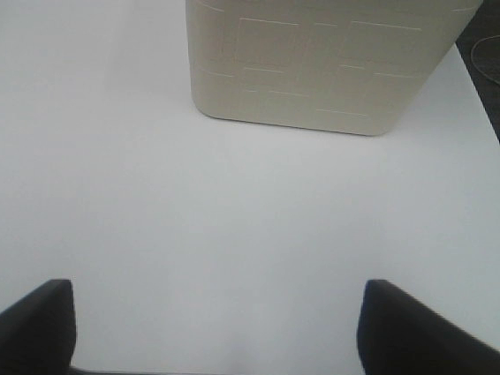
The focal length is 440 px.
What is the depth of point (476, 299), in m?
0.36
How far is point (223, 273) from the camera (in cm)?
37.0
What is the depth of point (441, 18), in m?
0.33
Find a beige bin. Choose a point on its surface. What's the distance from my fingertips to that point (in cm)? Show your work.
Where the fingertips would meet: pixel (218, 311), depth ≈ 12.0 cm
Beige bin: pixel (323, 62), depth ≈ 38.1 cm
Forward = object depth − fingertip depth = 38.1 − 12.0 = 26.1 cm
Right of the fingertips ≈ 9.1 cm
Down from the fingertips ≈ -14.7 cm
Straight-line distance = √(forward² + right² + down²) = √(26.1² + 9.1² + (-14.7)²) = 31.3 cm
